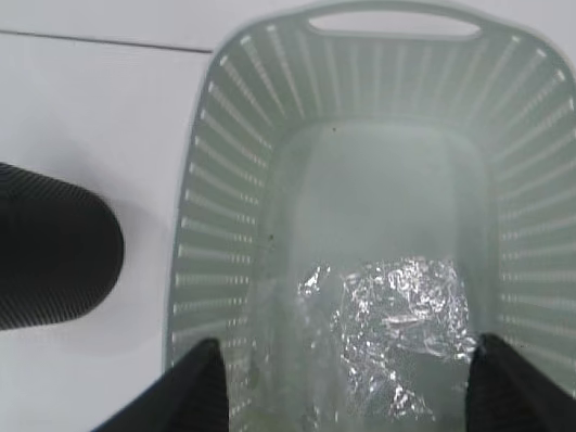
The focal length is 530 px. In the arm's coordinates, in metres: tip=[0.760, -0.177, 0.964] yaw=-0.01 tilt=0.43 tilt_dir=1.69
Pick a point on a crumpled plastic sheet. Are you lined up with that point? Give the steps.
Crumpled plastic sheet: pixel (385, 327)
Going straight down, the gripper lands at: (355, 287)
Gap right in the picture ≈ 0.015 m
Gap up in the picture ≈ -0.021 m
Picture right, in the arm's axes = (cos(yaw), sin(yaw)) = (cos(-0.01), sin(-0.01)) = (1.000, -0.010)
Picture up, in the arm's axes = (-sin(yaw), cos(yaw)) = (0.010, 1.000)
Move = gap right × picture right + gap up × picture up = 0.015 × (1.000, -0.010) + (-0.021) × (0.010, 1.000) = (0.015, -0.021) m
Goal = tip + move = (0.760, -0.177) + (0.015, -0.021) = (0.775, -0.198) m
Length of the move = √(0.015² + (-0.021)²) = 0.026 m
Lined up (within 0.02 m)? 0.026 ≥ 0.02, so no
